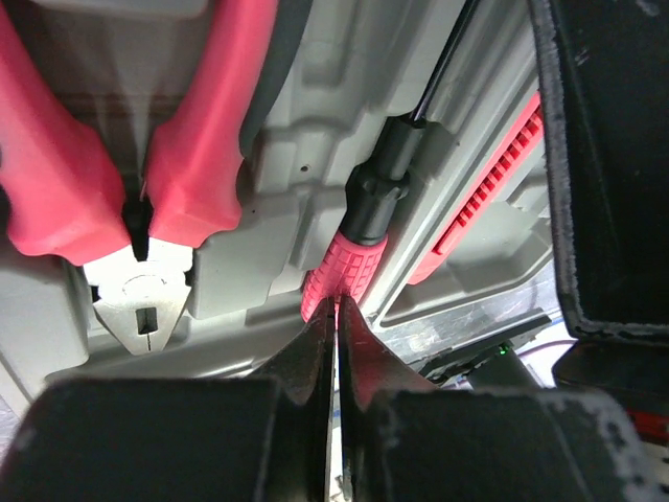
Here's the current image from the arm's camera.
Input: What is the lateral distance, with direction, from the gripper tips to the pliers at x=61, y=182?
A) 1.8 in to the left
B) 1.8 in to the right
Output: A
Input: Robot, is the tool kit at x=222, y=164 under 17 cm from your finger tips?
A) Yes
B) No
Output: A
